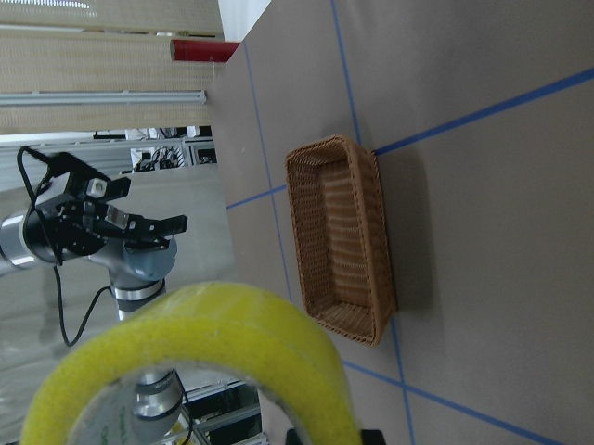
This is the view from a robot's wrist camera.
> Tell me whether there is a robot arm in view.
Yes, there is a robot arm on the left side.
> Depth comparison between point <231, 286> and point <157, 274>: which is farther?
Point <157, 274>
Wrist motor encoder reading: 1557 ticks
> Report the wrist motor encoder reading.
The wrist motor encoder reads 1557 ticks.
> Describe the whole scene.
A brown woven basket sits on a flat surface marked with blue lines. On the left are a robot arm with a dark gripper, a cable and some window blinds. A blurry yellow curved object fills the lower part of the view, close to the camera.
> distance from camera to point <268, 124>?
Roughly 41.4 in
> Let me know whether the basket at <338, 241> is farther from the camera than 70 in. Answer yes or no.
No
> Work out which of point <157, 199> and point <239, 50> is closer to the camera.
Point <239, 50>
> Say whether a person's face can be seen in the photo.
No, it can't.
